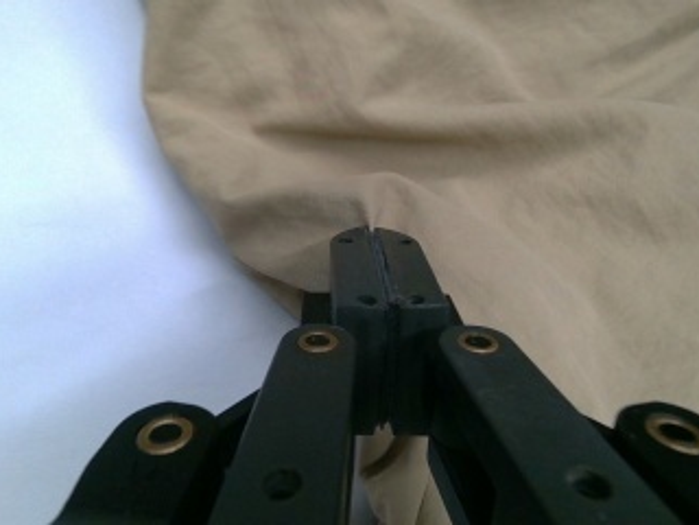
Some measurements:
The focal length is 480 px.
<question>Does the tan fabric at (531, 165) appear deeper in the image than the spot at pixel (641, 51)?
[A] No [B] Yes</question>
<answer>A</answer>
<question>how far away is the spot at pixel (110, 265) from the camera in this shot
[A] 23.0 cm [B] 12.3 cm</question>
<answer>B</answer>
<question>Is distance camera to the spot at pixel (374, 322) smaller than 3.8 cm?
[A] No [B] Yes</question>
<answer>A</answer>
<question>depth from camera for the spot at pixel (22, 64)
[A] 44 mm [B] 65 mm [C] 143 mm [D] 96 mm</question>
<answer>C</answer>
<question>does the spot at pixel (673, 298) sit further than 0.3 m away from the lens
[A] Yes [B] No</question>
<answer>B</answer>
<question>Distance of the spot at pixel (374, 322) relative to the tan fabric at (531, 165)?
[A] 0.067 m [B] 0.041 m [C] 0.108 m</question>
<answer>C</answer>
